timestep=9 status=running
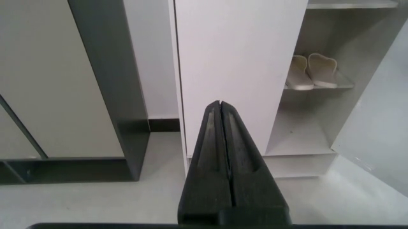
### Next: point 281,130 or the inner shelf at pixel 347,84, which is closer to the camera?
inner shelf at pixel 347,84

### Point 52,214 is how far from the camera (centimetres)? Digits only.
68.9

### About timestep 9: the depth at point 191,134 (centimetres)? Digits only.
61.0

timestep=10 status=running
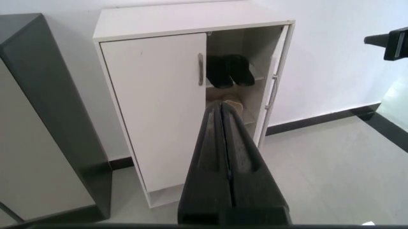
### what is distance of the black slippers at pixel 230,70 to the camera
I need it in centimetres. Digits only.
74.4

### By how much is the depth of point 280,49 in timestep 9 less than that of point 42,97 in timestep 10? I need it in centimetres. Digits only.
10.4

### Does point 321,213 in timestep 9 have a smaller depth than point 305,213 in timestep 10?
Yes.

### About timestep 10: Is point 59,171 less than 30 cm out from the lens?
No.

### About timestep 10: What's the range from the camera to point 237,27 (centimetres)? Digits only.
52.2

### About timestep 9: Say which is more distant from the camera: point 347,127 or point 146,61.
point 146,61

